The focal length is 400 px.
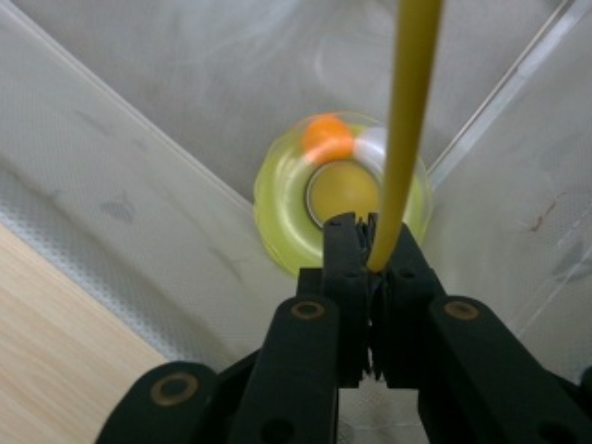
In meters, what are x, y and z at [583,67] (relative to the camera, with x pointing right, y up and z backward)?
(0.135, 0.073, -0.177)

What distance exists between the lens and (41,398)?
1.012 ft

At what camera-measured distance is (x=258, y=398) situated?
5.4cm

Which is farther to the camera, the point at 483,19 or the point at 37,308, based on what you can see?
the point at 37,308

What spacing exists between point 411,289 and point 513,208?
9.9 centimetres

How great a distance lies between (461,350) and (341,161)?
13.1 cm

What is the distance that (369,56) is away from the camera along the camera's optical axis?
0.830 ft

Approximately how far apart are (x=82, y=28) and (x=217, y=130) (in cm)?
10.8

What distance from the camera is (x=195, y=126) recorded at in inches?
10.62

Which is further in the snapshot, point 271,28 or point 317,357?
point 271,28

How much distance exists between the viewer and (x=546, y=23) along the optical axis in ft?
0.784

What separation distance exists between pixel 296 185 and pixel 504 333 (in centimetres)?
12.8

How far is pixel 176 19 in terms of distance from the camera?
0.262m

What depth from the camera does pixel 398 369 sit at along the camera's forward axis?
0.081 m

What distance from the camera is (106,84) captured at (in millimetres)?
272

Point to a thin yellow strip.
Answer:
(407,119)

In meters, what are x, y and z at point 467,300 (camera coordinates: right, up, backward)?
(0.033, -0.015, -0.076)

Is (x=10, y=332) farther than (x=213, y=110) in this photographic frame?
Yes
